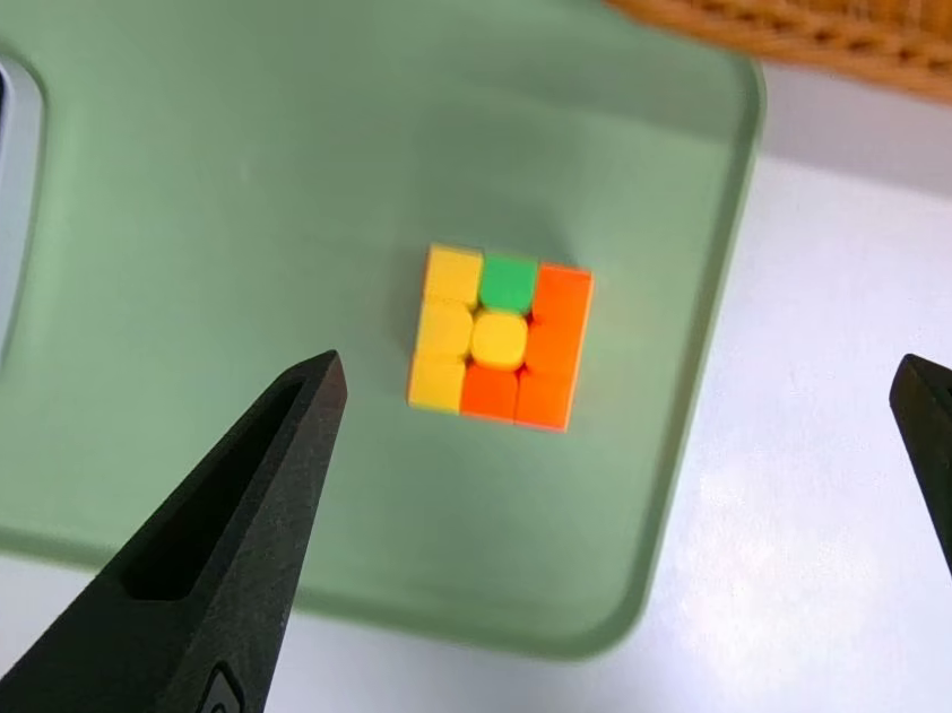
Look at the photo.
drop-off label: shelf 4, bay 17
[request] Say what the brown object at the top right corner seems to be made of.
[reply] It seems to be made of woven wicker.
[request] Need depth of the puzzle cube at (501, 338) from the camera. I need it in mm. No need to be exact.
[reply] About 254mm.
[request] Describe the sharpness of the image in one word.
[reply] Blurry
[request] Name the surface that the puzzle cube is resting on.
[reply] A green tray
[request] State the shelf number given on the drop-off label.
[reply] The shelf number is 4.
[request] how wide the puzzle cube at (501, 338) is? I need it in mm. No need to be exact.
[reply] About 56mm.
